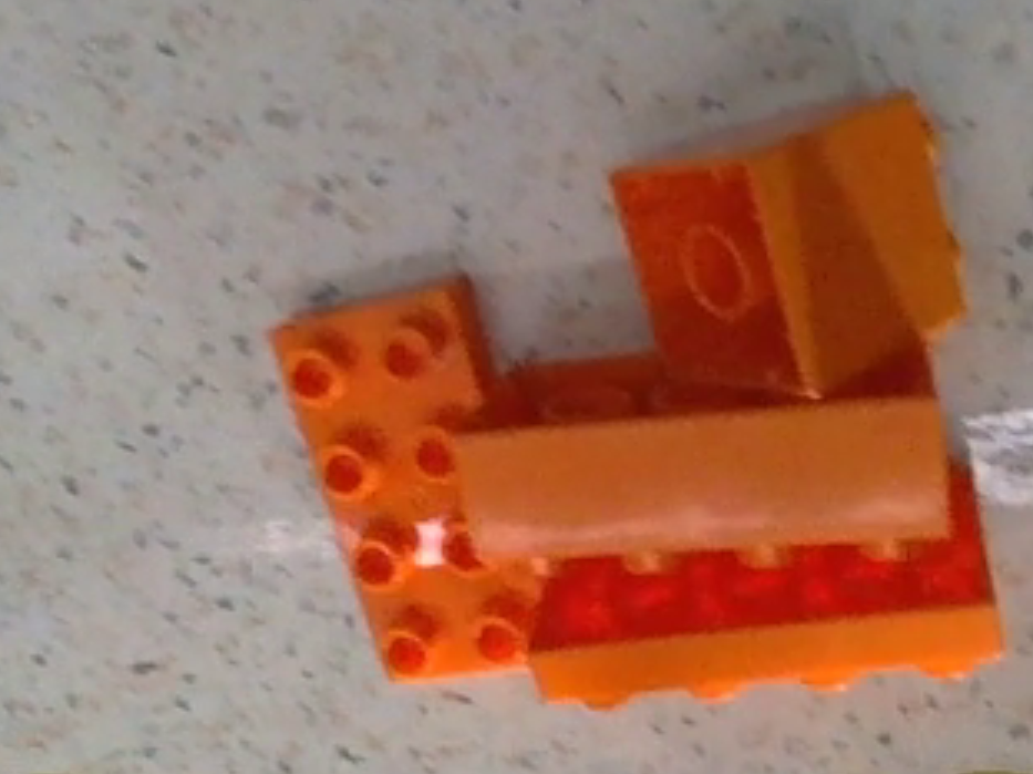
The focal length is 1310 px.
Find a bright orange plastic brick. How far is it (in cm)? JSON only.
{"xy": [386, 377], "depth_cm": 19.6}
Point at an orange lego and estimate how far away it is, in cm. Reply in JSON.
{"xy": [795, 254], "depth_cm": 15.8}
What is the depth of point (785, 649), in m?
0.17
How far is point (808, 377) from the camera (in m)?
0.16
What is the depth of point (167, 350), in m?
0.22
